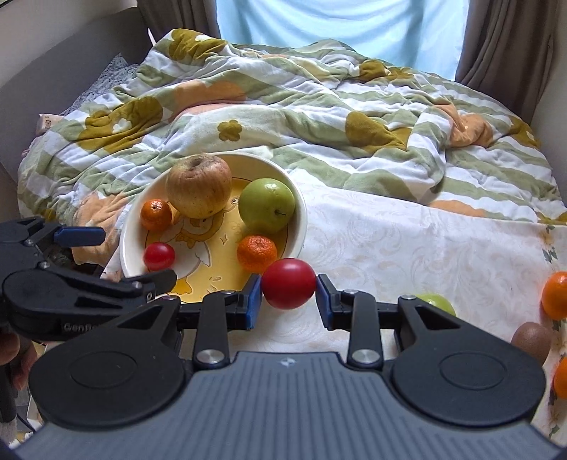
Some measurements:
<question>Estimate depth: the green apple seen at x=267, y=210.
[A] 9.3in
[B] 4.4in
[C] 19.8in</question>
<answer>A</answer>
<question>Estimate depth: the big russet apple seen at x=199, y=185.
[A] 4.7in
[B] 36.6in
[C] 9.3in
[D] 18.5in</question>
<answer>C</answer>
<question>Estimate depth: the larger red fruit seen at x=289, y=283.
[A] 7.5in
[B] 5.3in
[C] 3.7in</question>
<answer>B</answer>
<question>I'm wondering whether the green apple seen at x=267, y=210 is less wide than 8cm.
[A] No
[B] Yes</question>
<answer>B</answer>
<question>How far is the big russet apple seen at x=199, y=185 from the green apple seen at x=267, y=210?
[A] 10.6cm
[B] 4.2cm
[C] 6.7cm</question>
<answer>C</answer>
